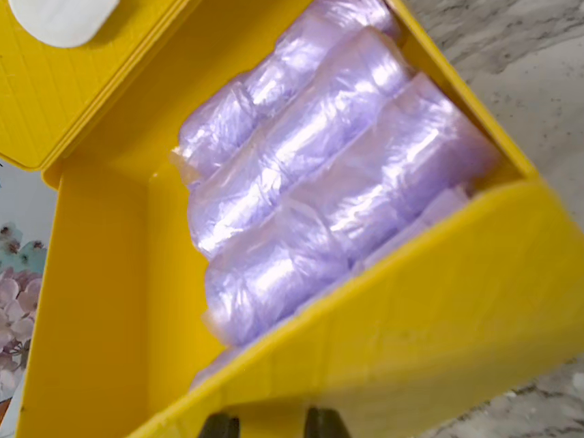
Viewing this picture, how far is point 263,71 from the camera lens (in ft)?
0.604

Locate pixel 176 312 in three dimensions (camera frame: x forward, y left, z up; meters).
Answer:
(0.220, 0.056, -0.041)

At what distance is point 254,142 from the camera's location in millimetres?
170

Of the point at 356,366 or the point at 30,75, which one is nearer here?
the point at 356,366

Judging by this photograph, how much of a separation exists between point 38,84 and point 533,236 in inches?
7.90

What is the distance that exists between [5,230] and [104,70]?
1.788 feet

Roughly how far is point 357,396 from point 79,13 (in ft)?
0.526

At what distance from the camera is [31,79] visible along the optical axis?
190 mm

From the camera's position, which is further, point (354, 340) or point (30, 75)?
point (30, 75)

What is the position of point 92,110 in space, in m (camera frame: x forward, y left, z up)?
(0.204, 0.094, 0.047)

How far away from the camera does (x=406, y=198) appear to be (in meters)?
0.129

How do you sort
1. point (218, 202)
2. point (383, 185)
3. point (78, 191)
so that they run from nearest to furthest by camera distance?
point (383, 185)
point (218, 202)
point (78, 191)

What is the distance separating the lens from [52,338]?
0.624ft

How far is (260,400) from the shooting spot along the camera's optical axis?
92 millimetres

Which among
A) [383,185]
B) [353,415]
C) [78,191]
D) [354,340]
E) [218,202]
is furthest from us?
[78,191]

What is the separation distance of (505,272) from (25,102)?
205 millimetres

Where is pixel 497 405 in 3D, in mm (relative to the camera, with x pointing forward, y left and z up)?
(185, -76, -65)

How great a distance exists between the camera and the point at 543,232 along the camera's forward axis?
0.072 m

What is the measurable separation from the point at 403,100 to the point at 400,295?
0.072 meters

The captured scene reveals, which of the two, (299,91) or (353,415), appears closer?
(353,415)

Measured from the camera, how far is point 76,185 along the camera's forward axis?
242 mm

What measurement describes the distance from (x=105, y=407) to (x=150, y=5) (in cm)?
15.6

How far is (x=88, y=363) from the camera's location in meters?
0.196
